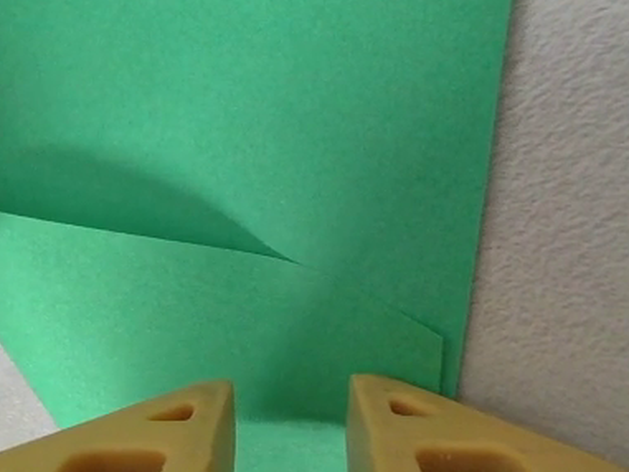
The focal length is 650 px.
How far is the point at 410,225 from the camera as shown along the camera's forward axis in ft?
0.271

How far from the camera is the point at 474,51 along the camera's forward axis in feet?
0.234

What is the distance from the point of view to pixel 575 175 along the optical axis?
0.231 feet

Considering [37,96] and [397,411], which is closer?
[397,411]

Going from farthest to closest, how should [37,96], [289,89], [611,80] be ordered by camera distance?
[37,96], [289,89], [611,80]

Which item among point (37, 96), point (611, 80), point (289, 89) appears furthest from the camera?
point (37, 96)

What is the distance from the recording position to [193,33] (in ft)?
0.303

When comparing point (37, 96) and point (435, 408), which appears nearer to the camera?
point (435, 408)

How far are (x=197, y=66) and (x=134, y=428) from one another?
1.98 inches

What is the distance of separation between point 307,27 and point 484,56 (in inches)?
0.92

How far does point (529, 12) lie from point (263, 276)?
0.052 m

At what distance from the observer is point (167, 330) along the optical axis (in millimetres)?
113

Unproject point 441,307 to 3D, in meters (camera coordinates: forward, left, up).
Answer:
(0.084, -0.016, -0.009)

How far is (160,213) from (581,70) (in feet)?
0.223

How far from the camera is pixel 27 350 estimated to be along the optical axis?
0.140 metres

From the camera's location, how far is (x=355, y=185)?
0.085 meters

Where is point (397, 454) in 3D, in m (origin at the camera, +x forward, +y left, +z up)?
(0.072, -0.009, -0.023)

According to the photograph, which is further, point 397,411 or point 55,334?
point 55,334

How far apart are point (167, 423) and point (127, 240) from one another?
0.043 m

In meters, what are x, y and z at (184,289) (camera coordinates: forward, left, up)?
(0.108, 0.022, -0.009)

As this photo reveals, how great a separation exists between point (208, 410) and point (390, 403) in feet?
0.075

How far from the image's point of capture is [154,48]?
97 mm

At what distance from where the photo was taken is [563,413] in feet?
0.262
